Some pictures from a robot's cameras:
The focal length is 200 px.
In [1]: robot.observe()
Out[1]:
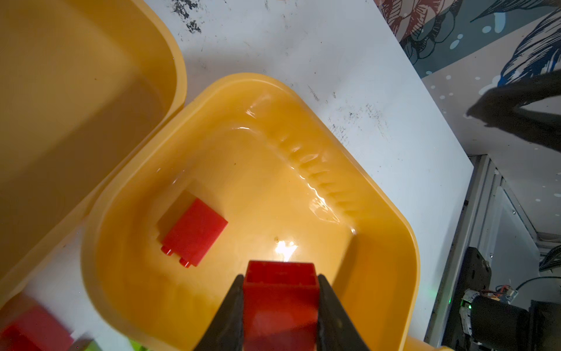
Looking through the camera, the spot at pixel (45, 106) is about 0.137 metres away.
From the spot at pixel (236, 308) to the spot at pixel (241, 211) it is 0.114 metres.
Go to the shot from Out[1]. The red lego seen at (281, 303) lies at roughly 0.079 metres from the camera.
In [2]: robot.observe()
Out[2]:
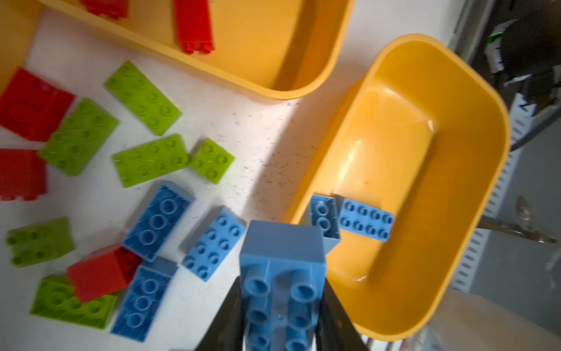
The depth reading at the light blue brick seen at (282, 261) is 0.069 metres.
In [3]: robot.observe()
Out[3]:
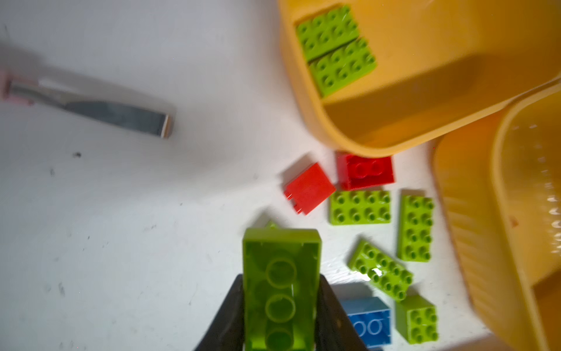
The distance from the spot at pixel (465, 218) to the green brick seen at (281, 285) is 0.210 metres.
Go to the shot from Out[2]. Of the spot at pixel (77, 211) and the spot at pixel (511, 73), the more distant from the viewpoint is the spot at pixel (511, 73).
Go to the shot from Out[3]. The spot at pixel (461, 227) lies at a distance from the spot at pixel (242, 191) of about 0.220 metres.
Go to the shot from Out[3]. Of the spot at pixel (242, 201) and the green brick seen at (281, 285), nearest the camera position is the green brick seen at (281, 285).
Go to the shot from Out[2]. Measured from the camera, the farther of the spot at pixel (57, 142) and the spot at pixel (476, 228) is the spot at pixel (476, 228).
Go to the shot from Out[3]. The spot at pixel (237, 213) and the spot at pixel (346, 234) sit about 0.113 metres from each other.
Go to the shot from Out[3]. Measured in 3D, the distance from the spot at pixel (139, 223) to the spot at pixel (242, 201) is 0.094 metres.
